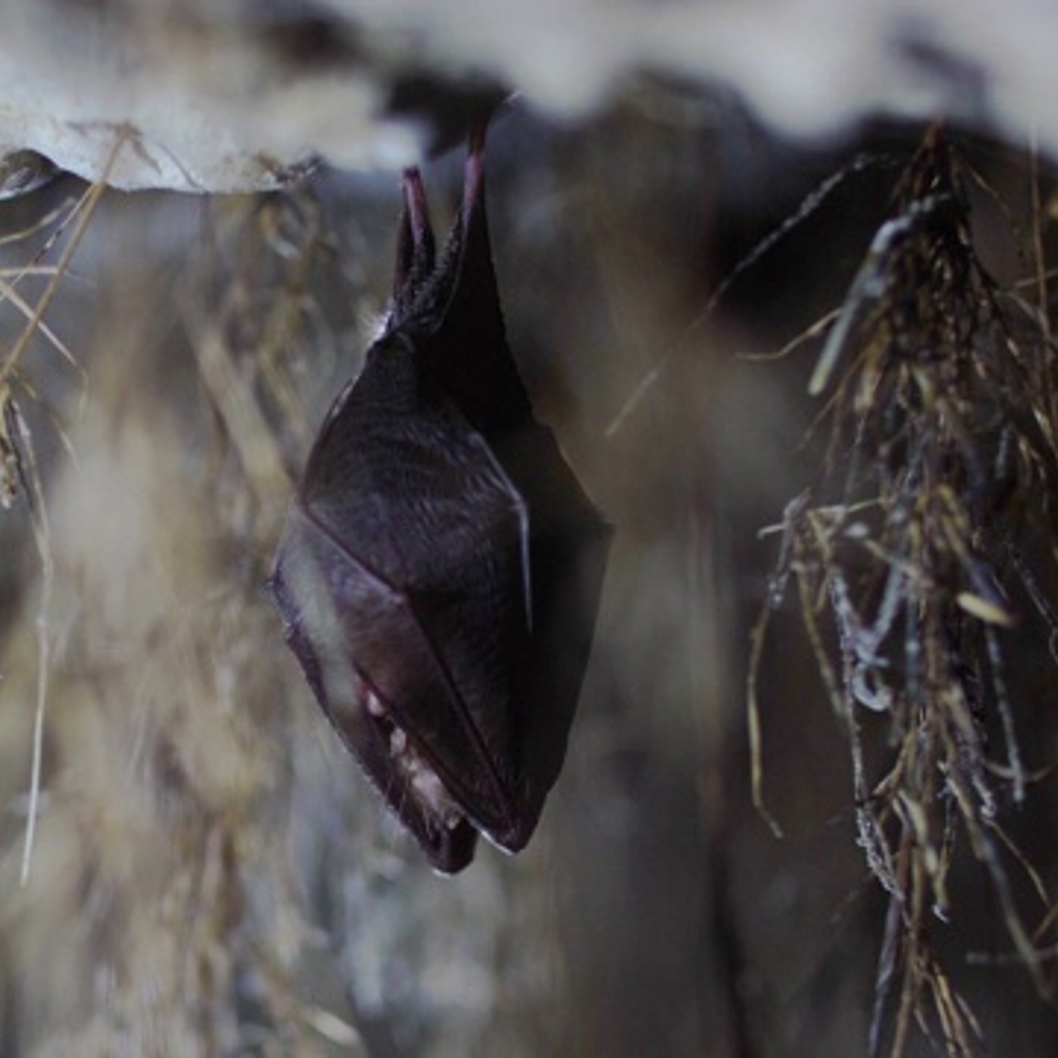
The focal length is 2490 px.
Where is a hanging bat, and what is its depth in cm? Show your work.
Pixel: (442, 559)
Opposite edges: (454, 871), (477, 124)
Span in pixels = sqrt((477 - 454)**2 + (871 - 124)**2) = 747 px
Actual span ~ 6.4 cm
Depth = focal length * actual span / span in pixels = 2490 * 6.4 / 747 = 21.3 cm
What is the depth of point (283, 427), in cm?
24.2
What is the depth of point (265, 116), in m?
0.203
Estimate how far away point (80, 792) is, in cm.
24.6
